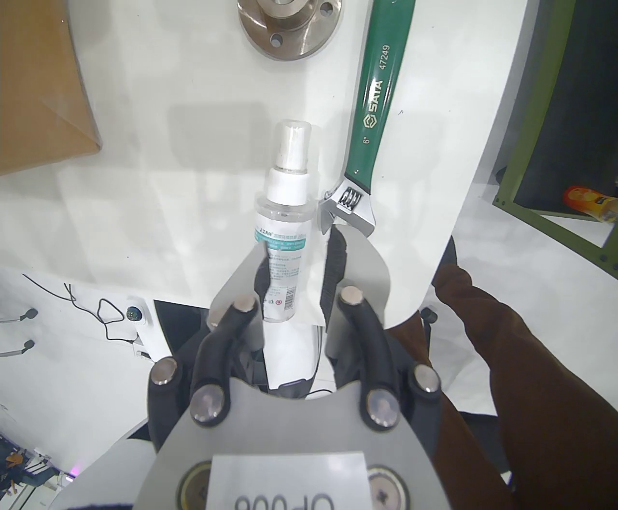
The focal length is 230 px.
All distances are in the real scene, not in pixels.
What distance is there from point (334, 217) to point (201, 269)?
0.441ft

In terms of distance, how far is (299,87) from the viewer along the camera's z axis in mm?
139

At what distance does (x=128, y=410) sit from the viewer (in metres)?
1.652

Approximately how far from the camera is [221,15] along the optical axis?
126 millimetres

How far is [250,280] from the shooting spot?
10.2cm

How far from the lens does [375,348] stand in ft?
0.216

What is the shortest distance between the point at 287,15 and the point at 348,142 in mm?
73

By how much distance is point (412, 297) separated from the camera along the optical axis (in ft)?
0.649

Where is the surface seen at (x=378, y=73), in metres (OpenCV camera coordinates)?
(0.045, -0.095, 0.120)

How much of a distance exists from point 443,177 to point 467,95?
4.9 centimetres

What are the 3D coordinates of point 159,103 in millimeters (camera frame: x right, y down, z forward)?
(-95, -100, 155)

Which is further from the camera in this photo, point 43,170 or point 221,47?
point 43,170

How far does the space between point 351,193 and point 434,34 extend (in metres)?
0.099

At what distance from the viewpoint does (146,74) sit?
0.147 m

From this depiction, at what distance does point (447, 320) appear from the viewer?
3.102 feet

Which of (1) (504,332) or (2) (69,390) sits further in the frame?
(2) (69,390)

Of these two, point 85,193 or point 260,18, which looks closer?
point 260,18
